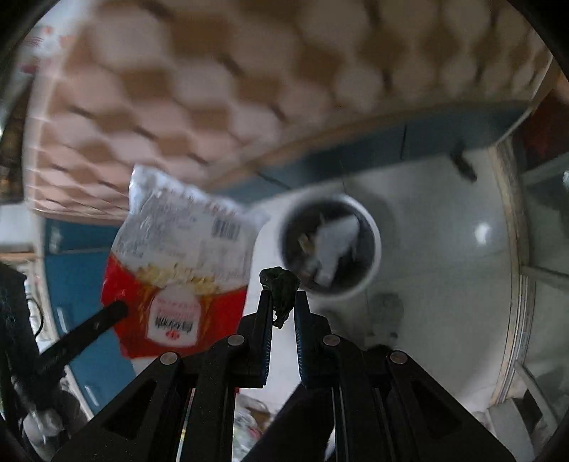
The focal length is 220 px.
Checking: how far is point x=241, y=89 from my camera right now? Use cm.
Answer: roughly 15.6 cm
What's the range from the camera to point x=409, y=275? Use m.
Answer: roughly 0.640 m
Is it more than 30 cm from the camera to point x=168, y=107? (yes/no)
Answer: no
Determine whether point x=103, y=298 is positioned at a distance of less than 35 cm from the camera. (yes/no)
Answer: yes
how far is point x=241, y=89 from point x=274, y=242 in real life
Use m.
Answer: roughly 0.697 m
